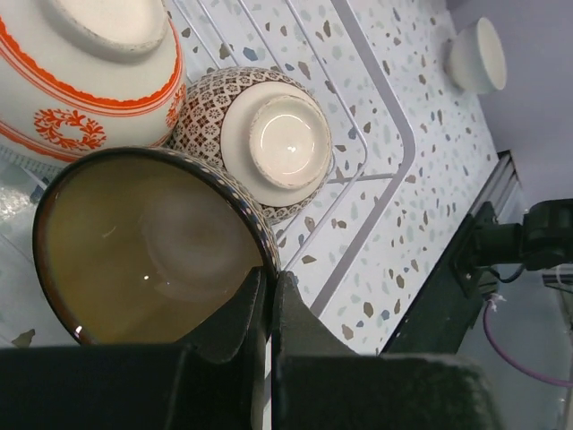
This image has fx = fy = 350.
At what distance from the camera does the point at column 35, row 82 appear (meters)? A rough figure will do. 0.13 meters
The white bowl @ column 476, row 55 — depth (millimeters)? 537 millimeters
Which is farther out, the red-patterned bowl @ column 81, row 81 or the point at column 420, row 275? the point at column 420, row 275
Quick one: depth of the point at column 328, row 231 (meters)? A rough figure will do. 0.35 meters
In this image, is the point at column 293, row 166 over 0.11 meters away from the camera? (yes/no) yes
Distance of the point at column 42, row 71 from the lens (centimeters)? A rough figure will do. 13 centimeters
